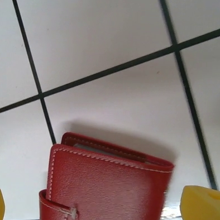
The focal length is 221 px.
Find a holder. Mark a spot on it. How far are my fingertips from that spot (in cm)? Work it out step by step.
Where the fingertips would meet: pixel (91, 198), depth: about 9.3 cm
Holder: pixel (104, 199), depth: about 13.8 cm
Ahead = object depth - fingertip depth = 13.8 - 9.3 = 4.5 cm
Right of the fingertips: about 0.9 cm
Down from the fingertips: about 1.7 cm
Distance = sqrt(ahead^2 + right^2 + down^2) = sqrt(4.5^2 + 0.9^2 + 1.7^2) = 4.9 cm
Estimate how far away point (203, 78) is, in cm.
12.4
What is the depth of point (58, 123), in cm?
16.6
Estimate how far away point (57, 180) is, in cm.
14.7
